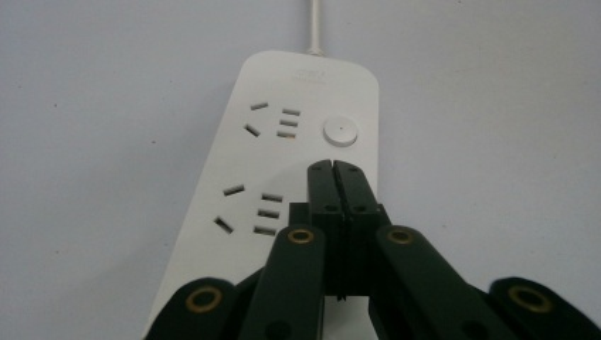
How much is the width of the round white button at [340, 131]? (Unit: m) 0.015 m.
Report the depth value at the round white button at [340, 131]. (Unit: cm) 13.0 cm.
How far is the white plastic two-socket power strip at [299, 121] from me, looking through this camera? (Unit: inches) 5.2 in.
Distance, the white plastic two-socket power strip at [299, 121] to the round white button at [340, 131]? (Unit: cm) 1.8 cm.
